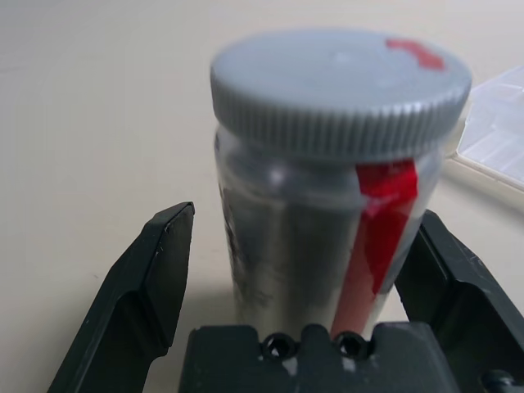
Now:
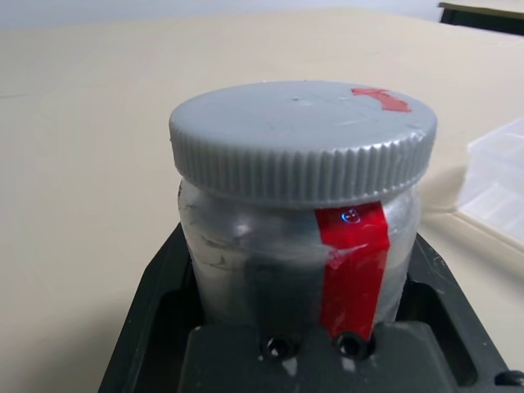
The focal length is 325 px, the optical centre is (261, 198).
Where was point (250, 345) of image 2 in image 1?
on the gripper
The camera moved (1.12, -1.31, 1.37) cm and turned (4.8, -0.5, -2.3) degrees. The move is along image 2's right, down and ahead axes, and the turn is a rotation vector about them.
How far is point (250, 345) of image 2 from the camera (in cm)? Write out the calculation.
Same point in image 1: it moves with the camera, so can't triangulate
Depth by eye ≈ 6.0 cm
